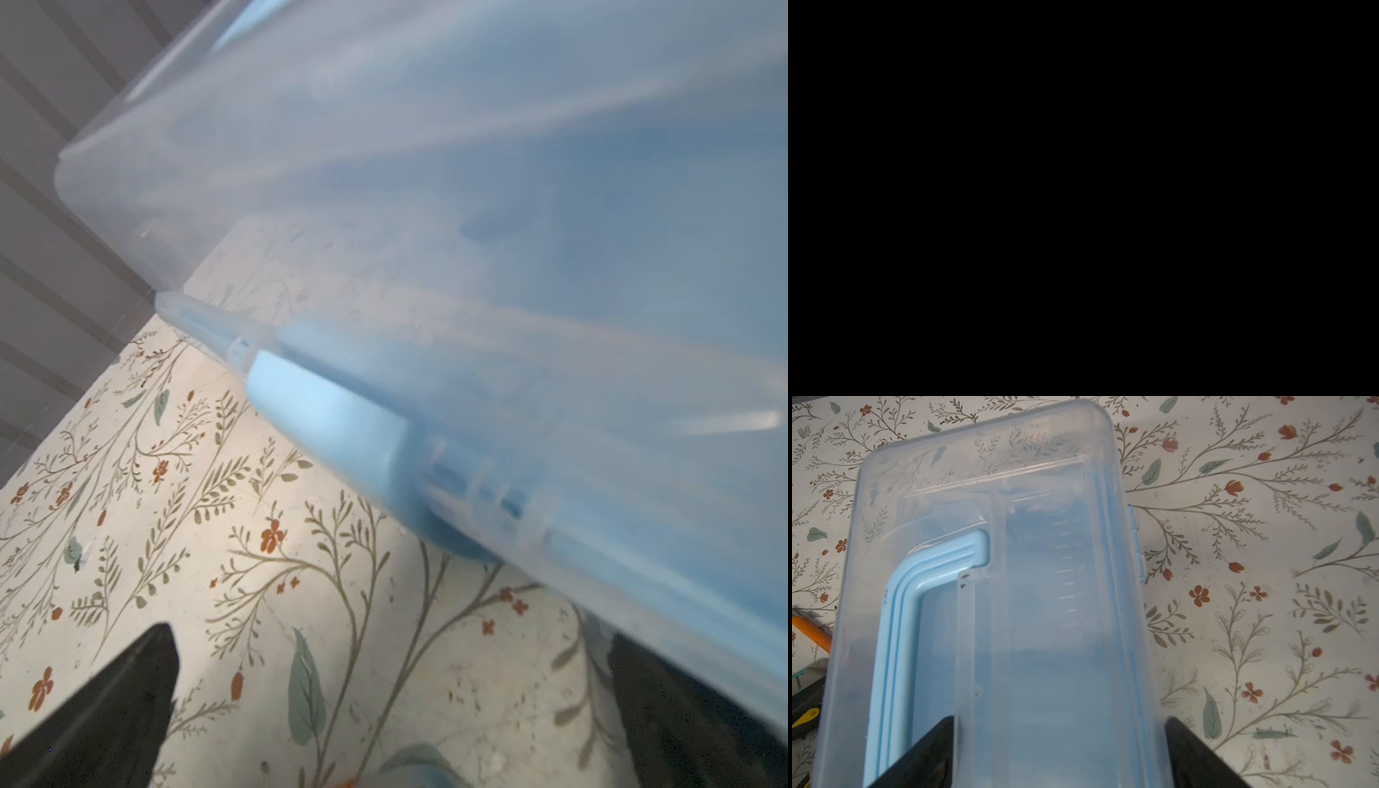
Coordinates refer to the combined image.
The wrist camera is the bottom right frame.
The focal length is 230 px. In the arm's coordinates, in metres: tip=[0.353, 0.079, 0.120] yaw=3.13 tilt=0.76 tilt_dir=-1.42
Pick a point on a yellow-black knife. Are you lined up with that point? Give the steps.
Yellow-black knife: pixel (803, 719)
Going straight down, the gripper lands at: (1078, 698)
Offset right in the picture ≈ -0.261 m
Offset up in the picture ≈ -0.019 m
Picture right, in the arm's axes = (cos(yaw), sin(yaw)) = (cos(3.13), sin(3.13)) = (-1.000, 0.012)
Picture up, in the arm's axes = (-sin(yaw), cos(yaw)) = (-0.012, -1.000)
Move = offset right · picture right + offset up · picture up = -0.261 · (-1.000, 0.012) + (-0.019) · (-0.012, -1.000) = (0.261, 0.016) m
New position = tip + move = (0.353, 0.079) + (0.261, 0.016) = (0.614, 0.095) m
Distance to move = √(0.261² + 0.016²) = 0.261 m
Lined up (within 0.02 m)? 0.261 ≥ 0.02, so no
